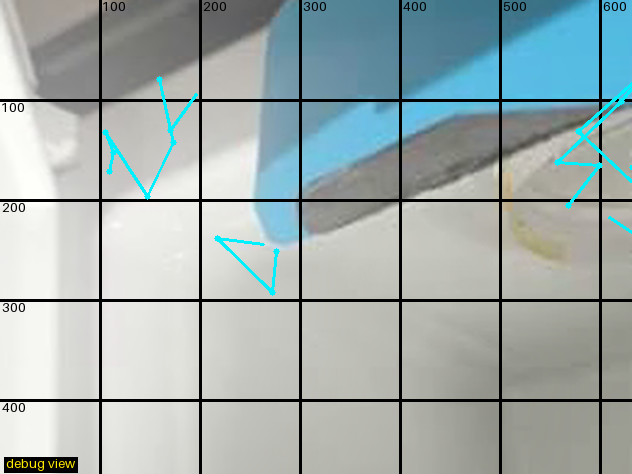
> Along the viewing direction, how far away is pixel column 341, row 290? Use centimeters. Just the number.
38.9
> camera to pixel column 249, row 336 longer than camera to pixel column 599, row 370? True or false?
false
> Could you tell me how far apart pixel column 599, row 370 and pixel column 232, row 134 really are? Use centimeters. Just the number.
25.5
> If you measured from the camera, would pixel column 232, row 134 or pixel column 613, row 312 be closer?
pixel column 232, row 134
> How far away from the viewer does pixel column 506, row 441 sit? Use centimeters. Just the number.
48.6
